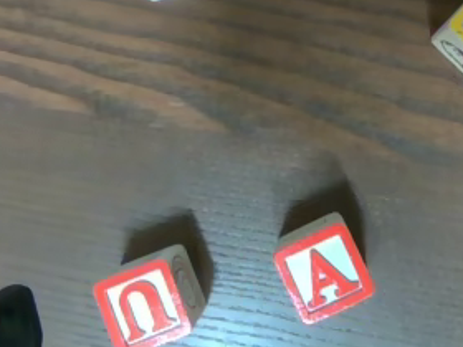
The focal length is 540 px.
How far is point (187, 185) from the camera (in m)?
0.232
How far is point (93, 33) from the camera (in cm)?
23.5
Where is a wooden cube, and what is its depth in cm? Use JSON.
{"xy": [151, 298], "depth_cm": 20.0}
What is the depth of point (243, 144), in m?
0.232
